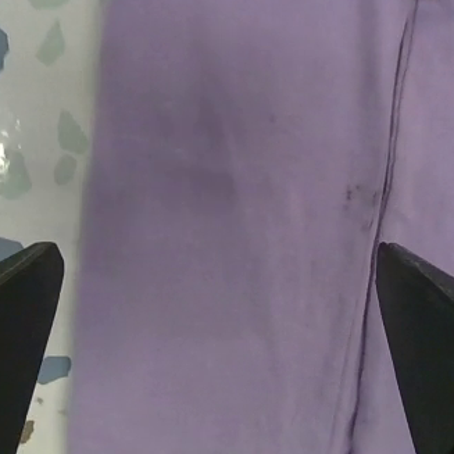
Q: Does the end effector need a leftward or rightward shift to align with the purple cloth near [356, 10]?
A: right
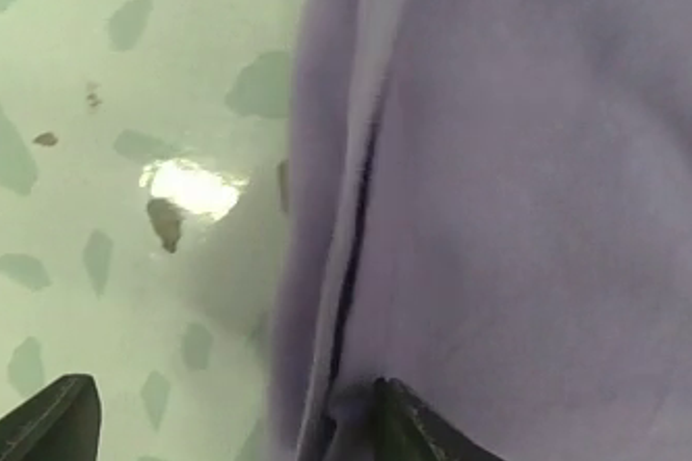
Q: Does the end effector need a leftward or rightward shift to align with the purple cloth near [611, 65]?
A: right
